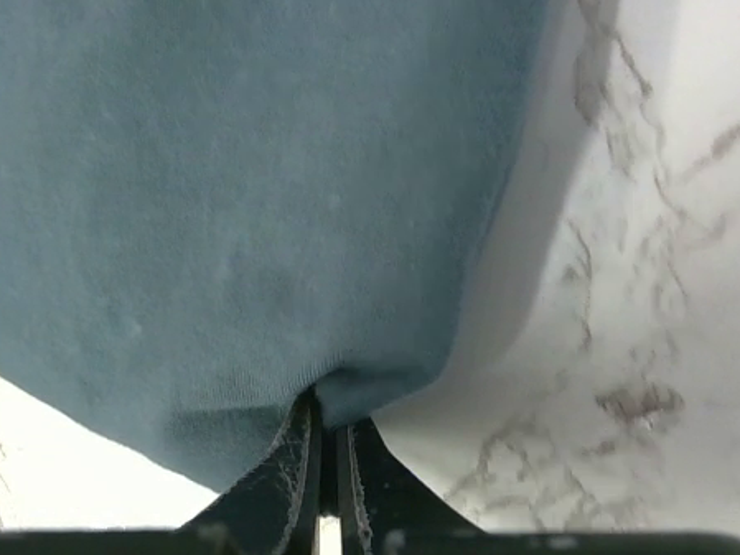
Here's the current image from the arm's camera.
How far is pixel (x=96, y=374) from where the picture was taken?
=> Roughly 18.3 centimetres from the viewpoint.
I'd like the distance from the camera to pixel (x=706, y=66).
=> It's roughly 10.0 centimetres from the lens.
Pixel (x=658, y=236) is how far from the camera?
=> I'd estimate 10.8 centimetres.
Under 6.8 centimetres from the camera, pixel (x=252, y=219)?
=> no
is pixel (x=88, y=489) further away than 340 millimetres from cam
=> no
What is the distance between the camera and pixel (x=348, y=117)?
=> Approximately 12.8 centimetres.
